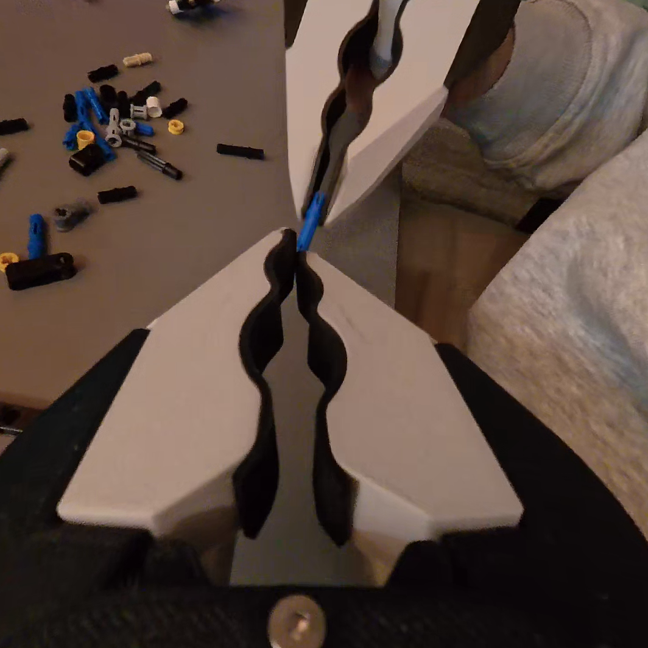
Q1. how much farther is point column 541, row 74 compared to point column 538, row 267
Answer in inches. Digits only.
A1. 2.0

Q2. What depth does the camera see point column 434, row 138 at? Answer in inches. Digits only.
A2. 51.5

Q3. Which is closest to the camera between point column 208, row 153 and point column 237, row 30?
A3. point column 208, row 153

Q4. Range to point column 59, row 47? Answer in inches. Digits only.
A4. 10.0

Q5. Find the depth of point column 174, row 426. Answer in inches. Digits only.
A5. 3.0

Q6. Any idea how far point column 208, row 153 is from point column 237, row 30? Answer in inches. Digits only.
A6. 5.0

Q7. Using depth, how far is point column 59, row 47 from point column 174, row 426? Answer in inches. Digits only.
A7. 10.8

